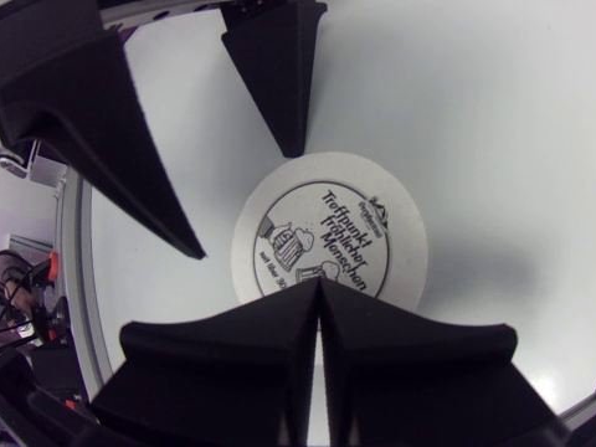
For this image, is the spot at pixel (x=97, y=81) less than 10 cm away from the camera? yep
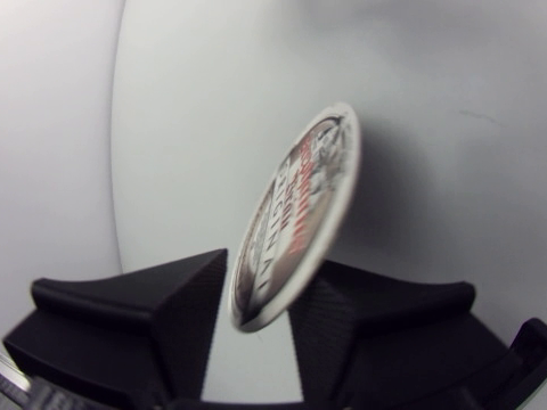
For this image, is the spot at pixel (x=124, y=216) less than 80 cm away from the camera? yep
